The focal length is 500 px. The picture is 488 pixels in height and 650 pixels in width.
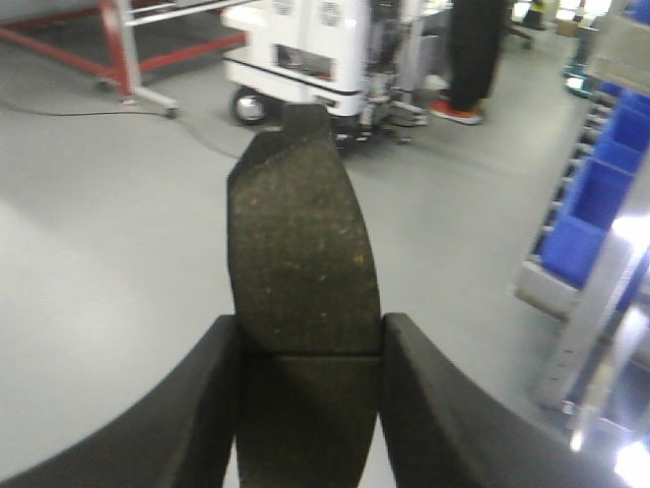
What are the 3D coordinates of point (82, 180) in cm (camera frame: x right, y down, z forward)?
(-93.7, -17.1, 204.4)

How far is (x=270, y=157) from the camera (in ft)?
0.374

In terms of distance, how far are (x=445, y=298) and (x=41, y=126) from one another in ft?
6.637

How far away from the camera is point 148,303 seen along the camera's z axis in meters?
1.507

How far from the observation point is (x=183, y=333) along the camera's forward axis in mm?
1417

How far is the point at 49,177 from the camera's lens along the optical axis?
2.044m

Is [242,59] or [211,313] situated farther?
[242,59]

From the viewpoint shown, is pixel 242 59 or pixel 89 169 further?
pixel 242 59

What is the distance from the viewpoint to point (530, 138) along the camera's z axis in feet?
8.709

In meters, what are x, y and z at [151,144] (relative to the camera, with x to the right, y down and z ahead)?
(-0.748, -0.360, 2.322)

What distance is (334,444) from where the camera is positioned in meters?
0.116

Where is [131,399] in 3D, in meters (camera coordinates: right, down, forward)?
(-0.448, 0.435, 1.240)

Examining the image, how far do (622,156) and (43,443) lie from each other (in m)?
1.567

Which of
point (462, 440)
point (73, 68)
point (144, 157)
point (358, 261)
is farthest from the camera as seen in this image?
point (73, 68)

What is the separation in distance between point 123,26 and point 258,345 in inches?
104.41

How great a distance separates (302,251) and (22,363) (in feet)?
4.772

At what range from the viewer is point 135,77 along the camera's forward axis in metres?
2.609

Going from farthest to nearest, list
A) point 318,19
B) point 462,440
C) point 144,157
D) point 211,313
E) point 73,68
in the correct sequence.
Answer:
point 73,68, point 144,157, point 318,19, point 211,313, point 462,440

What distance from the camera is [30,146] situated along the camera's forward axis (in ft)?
7.353

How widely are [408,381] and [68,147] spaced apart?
96.68 inches

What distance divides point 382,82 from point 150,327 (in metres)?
1.503

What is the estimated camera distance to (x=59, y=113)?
2.525 meters
